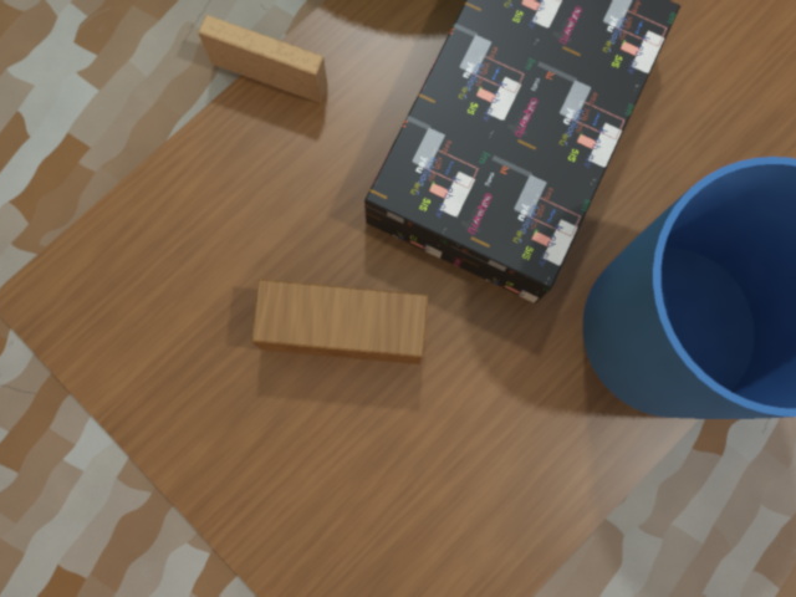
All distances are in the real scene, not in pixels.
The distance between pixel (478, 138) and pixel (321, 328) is 4 inches.
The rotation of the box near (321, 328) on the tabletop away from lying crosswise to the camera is 5 degrees.
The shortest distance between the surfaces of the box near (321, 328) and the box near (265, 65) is 4 inches.
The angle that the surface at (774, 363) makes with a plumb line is 2 degrees.
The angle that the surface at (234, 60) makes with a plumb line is 0 degrees.
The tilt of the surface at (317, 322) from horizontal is 0 degrees.
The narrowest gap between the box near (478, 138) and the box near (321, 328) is 1 inch.
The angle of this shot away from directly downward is 10 degrees.
